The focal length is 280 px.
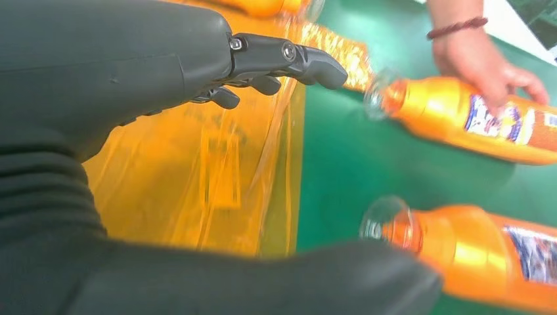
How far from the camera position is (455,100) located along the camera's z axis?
0.333 metres

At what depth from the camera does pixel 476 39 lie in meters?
0.331

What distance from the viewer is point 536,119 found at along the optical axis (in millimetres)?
354

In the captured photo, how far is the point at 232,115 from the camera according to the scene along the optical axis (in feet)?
0.956

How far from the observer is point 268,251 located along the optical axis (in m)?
0.230

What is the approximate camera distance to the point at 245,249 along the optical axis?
223 millimetres
